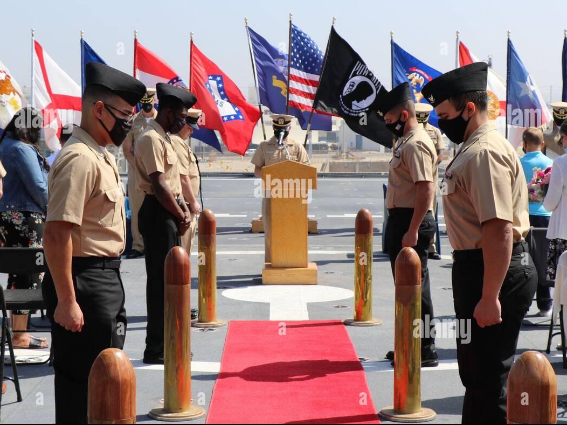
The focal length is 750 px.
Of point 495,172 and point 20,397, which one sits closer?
point 495,172

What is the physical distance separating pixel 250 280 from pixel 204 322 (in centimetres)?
276

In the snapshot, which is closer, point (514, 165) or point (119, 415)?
point (119, 415)

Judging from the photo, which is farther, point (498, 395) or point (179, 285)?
point (179, 285)

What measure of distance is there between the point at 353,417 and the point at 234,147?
1185 centimetres

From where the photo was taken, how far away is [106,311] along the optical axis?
4.13 meters

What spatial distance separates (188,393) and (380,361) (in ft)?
7.09

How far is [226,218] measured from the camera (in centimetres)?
1986

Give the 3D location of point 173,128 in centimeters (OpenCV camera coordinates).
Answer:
(-100, -77, 687)

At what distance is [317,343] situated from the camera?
7423 mm

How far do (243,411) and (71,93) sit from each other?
12.4 metres

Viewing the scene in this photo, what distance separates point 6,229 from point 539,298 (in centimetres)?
584

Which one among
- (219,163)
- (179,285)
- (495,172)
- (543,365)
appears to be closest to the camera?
(543,365)

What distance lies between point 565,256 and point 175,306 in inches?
138

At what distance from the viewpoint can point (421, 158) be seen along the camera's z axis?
21.4ft

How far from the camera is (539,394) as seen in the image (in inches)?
119

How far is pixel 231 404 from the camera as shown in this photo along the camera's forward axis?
560 cm

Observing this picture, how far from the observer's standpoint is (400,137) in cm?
690

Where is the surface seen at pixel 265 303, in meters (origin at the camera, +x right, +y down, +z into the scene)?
(-0.22, 1.12, 9.27)

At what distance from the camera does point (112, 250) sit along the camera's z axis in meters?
4.19

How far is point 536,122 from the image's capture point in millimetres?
17009

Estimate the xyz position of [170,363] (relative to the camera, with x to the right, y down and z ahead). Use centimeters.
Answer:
(-79, 106, 525)

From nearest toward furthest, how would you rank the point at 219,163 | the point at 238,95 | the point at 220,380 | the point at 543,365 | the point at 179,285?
the point at 543,365, the point at 179,285, the point at 220,380, the point at 238,95, the point at 219,163
